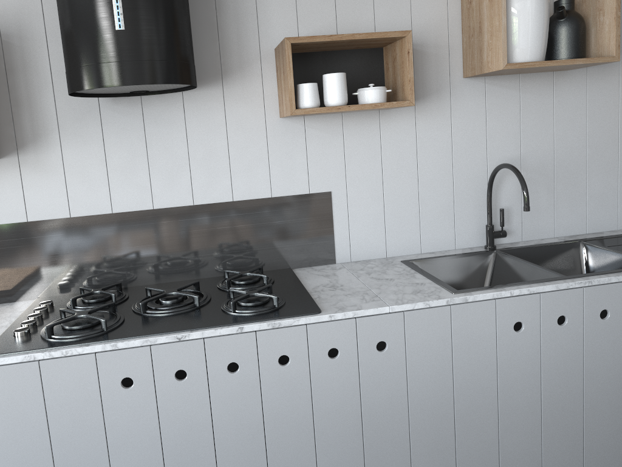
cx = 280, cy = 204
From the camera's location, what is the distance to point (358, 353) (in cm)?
165

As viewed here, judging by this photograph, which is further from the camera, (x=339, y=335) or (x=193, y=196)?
(x=193, y=196)

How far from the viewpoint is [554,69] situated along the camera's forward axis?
208 cm

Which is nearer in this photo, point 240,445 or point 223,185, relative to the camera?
point 240,445

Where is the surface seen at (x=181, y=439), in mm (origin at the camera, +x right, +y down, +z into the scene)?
(-289, 697, 1591)

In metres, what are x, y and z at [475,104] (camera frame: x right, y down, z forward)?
(0.80, -0.41, 2.20)

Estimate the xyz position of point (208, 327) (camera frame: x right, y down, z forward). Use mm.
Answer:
(-211, 360, 1578)

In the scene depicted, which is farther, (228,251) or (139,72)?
(228,251)

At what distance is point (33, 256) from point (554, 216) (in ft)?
7.00

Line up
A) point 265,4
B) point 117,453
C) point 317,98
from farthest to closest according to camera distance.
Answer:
point 265,4, point 317,98, point 117,453

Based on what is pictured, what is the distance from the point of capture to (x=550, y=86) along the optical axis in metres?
2.24

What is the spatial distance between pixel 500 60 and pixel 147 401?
162 cm

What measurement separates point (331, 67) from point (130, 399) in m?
1.37

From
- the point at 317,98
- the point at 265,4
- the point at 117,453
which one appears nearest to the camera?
the point at 117,453

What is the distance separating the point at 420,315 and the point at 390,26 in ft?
3.72

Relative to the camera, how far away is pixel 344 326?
162cm

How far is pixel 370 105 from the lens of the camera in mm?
1883

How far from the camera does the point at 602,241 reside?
221 centimetres

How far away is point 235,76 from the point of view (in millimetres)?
2040

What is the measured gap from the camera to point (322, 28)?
2.07m

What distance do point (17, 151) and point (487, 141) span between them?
184 centimetres

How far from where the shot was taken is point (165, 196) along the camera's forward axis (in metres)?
2.06

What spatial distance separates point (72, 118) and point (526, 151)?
1824 mm
